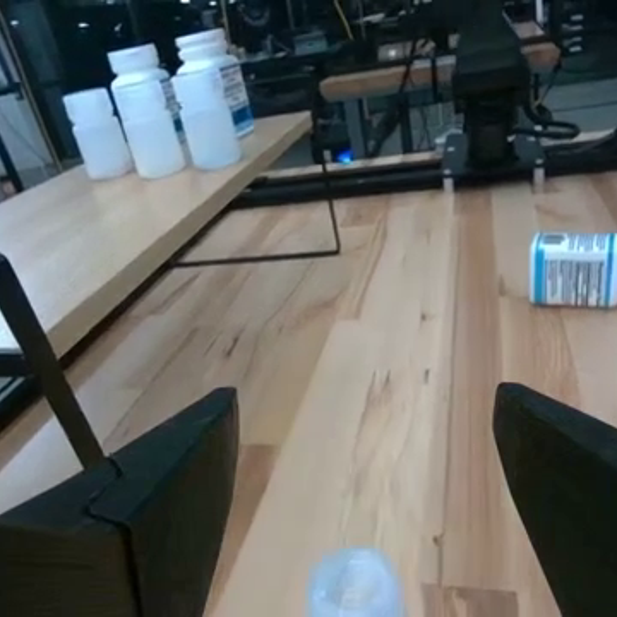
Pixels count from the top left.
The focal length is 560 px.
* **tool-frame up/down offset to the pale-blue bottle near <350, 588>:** down 0.09 m
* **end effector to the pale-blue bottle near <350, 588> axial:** 0.05 m
